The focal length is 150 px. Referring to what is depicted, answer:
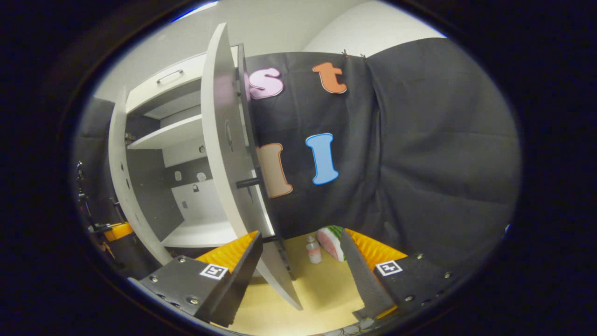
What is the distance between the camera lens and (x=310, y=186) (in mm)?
733

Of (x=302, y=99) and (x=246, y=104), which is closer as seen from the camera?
(x=246, y=104)

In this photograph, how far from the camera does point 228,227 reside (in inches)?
20.30

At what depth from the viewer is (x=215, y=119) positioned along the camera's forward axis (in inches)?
4.68

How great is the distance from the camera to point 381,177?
2.313 ft

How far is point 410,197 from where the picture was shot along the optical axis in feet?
1.76

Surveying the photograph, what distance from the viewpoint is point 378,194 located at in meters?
0.77

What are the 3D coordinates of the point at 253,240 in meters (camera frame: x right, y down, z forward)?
(-0.044, 0.073, 0.122)

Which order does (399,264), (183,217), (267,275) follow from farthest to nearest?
(183,217) > (267,275) > (399,264)

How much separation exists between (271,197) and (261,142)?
0.29m

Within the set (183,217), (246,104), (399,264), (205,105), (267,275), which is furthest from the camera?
(183,217)

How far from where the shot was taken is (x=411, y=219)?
0.54 metres

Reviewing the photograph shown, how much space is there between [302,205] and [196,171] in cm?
55.0

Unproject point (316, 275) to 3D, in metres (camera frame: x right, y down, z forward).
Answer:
(0.069, 0.485, 0.480)

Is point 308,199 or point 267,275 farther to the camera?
point 308,199

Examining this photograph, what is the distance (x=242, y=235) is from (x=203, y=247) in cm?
44.5

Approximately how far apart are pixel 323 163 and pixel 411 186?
0.43 m

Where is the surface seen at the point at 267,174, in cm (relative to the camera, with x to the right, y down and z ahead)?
(-14.7, 1.4, 66.9)

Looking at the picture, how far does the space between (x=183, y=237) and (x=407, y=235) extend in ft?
3.46

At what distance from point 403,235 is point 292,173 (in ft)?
2.40

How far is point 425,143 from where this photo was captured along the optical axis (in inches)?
16.65

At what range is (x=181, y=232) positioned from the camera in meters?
0.45
